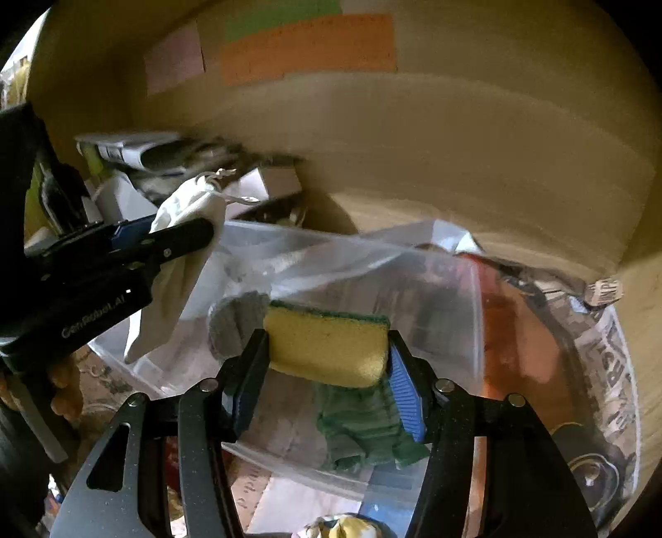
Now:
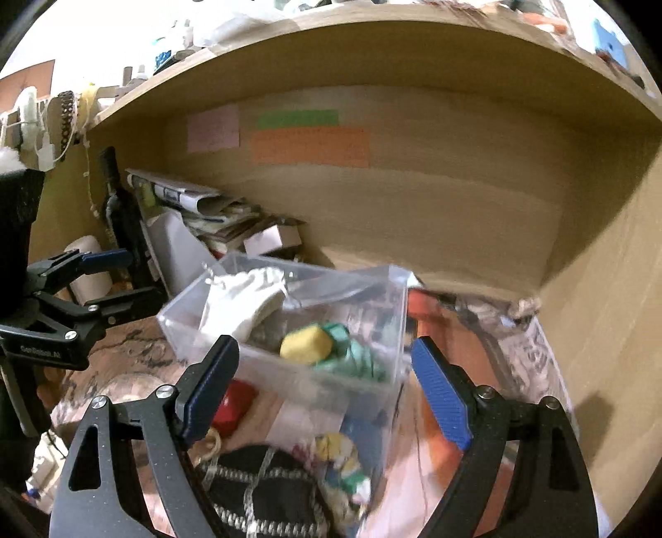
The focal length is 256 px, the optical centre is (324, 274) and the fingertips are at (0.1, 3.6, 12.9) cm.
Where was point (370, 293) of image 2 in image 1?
[405, 261]
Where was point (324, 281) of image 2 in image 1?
[335, 249]
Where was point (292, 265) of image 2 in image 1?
[282, 230]
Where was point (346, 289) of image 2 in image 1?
[369, 259]
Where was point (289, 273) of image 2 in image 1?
[279, 240]
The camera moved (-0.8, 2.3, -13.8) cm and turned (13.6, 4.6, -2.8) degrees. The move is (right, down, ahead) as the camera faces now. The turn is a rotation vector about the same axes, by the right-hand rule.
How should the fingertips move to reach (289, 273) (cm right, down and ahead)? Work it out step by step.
Match in image 1: (279, 240)
Lens distortion: small
Corrected for the turn = (279, 240) rotated by (-13.6, -4.6, 2.8) degrees = (258, 298)
Parallax in x = 258 - 289 = -31 px
Pixels from centre = 258 - 324 = -66 px
Depth = (focal length * move right - pixels from centre * move ahead) / parallax = (256 * (-0.8) - (-66) * (-13.8)) / (-31) = (-204.8 - 910.8) / (-31) = -1115.6 / (-31) = 36.0 cm
Right of the camera = (x - centre x) * depth / focal length = (289 - 324) * 36.0 / 256 = -4.9 cm
Down from the camera = (y - centre y) * depth / focal length = (273 - 274) * 36.0 / 256 = -0.1 cm
Offset = (right, down, depth) - fingertips = (-4.9, -0.1, 36.0) - (0.1, 3.6, 12.9) = (-5.0, -3.7, 23.1) cm
Between the fingers? no
